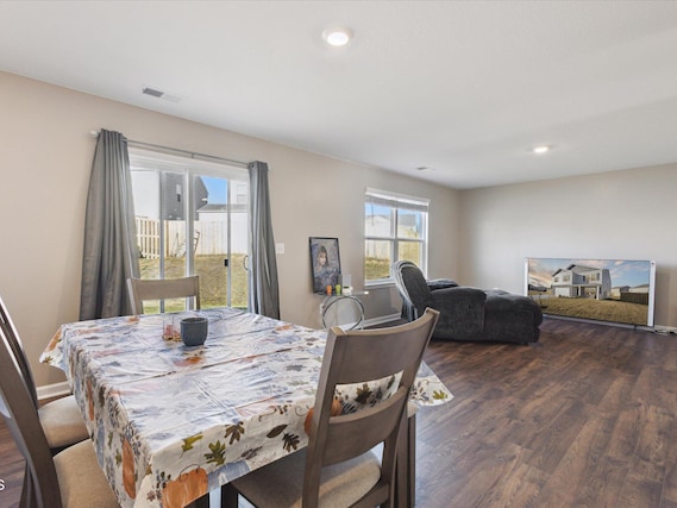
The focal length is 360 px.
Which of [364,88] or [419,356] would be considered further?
[364,88]

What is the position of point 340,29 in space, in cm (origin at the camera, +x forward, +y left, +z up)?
(198, -1, 124)

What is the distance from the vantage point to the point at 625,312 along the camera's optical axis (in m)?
5.34

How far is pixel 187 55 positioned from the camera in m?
2.22

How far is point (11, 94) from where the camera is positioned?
2412 mm

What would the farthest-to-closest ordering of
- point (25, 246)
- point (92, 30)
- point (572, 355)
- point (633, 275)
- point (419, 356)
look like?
1. point (633, 275)
2. point (572, 355)
3. point (25, 246)
4. point (92, 30)
5. point (419, 356)

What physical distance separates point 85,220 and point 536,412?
3648mm

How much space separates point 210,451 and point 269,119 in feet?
10.2

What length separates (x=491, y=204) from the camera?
22.7ft

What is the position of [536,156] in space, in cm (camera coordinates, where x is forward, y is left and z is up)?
(476, -254, 126)

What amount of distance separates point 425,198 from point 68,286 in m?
5.30

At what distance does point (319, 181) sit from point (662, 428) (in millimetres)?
3768

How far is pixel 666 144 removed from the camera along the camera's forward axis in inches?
167

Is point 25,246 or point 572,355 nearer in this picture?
point 25,246

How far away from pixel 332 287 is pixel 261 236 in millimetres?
1204

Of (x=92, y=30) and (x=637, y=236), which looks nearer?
(x=92, y=30)

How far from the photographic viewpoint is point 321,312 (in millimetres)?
4491

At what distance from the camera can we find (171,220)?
130 inches

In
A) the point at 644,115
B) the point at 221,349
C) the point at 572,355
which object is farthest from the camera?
the point at 572,355

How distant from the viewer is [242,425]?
0.82m

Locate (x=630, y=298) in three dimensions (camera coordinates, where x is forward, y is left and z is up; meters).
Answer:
(5.30, -4.14, -0.63)

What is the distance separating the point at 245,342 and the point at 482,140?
366cm

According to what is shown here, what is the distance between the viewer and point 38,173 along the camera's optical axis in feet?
8.28
